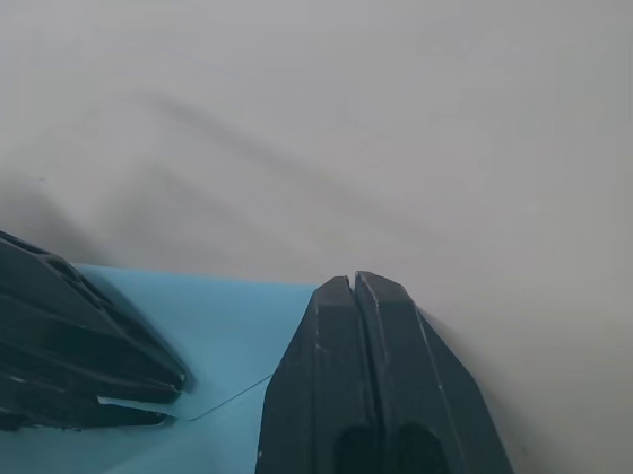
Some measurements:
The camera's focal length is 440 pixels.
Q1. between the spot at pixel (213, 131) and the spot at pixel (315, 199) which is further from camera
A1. The spot at pixel (213, 131).

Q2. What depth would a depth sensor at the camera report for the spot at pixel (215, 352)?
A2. About 9.8 centimetres.

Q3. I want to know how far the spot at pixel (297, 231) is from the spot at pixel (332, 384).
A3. About 6.2 centimetres.

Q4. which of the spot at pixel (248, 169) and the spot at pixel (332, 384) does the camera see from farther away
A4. The spot at pixel (248, 169).

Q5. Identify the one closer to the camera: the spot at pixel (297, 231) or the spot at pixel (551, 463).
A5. The spot at pixel (551, 463).

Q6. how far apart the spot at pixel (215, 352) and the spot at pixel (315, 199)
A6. About 5.0 centimetres.

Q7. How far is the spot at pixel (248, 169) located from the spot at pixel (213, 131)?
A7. About 2.6 centimetres.

